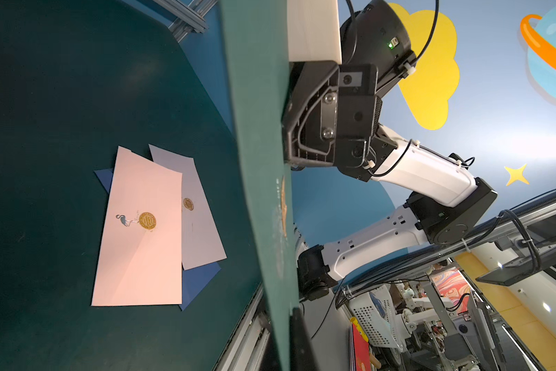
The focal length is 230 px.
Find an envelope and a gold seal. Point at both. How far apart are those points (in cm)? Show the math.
Envelope: pixel (138, 274), depth ≈ 30.0 cm
Gold seal: pixel (147, 220), depth ≈ 34.5 cm
Offset in the image plane ≈ 5.9 cm
Depth offset = 34.5 − 30.0 = 4.5 cm
Distance = √(offset in the image plane² + depth offset²) = √(5.9² + 4.5²) = 7.4 cm
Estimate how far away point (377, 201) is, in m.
0.743
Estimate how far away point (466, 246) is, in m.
0.622
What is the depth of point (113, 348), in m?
0.245
